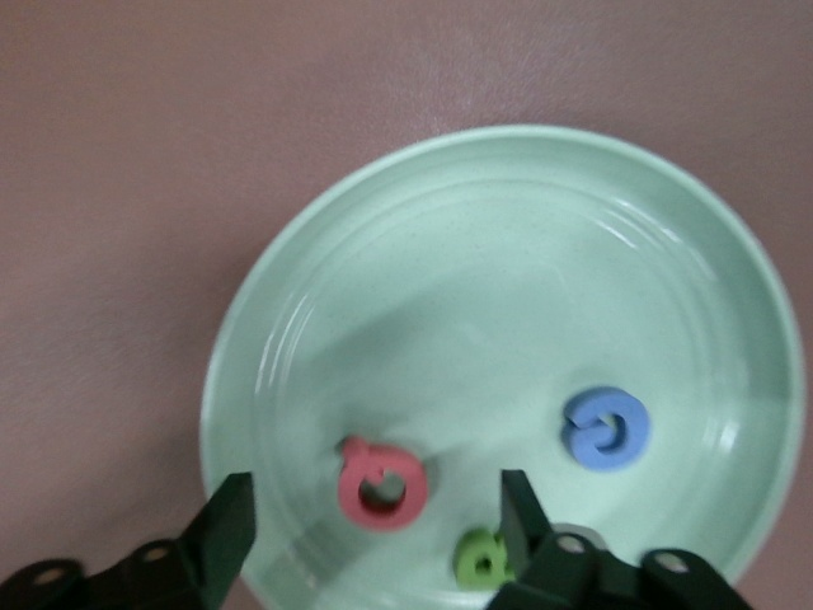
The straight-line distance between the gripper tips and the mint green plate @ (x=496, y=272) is 83 mm.
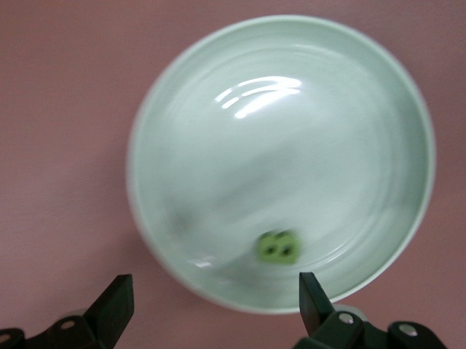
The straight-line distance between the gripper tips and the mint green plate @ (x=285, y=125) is 113 mm.
